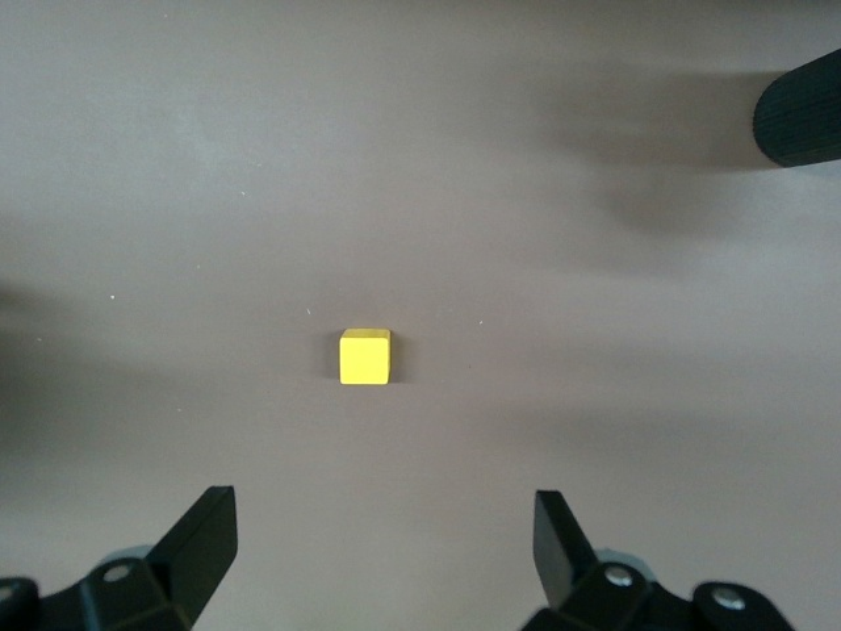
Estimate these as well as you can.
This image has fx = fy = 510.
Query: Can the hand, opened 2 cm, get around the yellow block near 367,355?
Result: No.
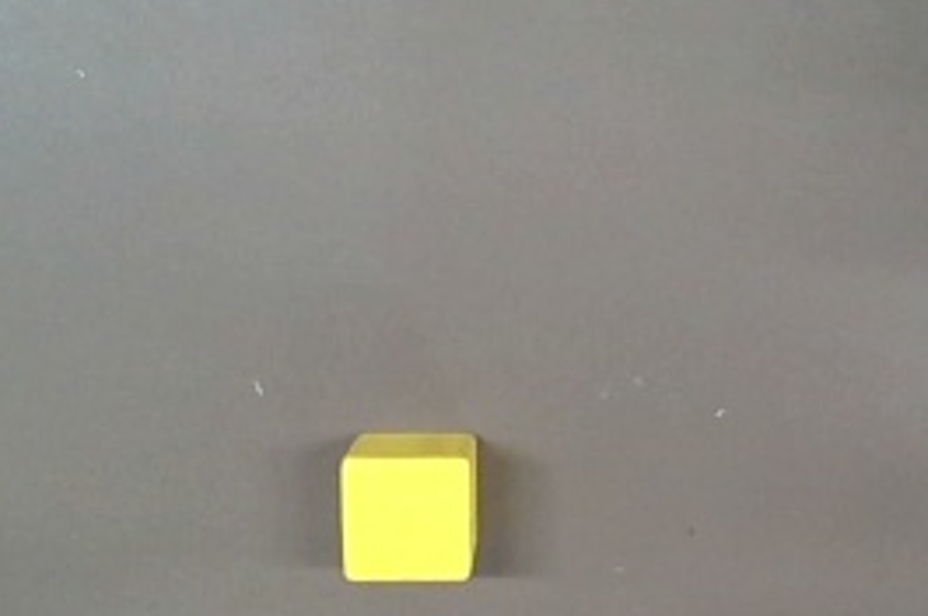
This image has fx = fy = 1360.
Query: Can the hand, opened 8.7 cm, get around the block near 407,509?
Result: Yes.
